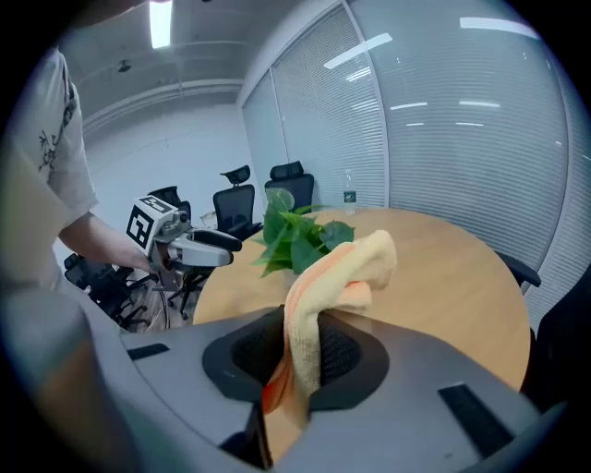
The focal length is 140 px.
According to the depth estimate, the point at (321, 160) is 1.15 meters from the camera.
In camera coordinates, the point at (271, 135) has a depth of 1.55 meters.
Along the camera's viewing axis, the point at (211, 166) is 2.00 meters out.
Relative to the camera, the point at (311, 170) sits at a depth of 1.29 meters.
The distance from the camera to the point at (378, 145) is 0.74 meters.
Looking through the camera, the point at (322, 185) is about 1.26 meters away.
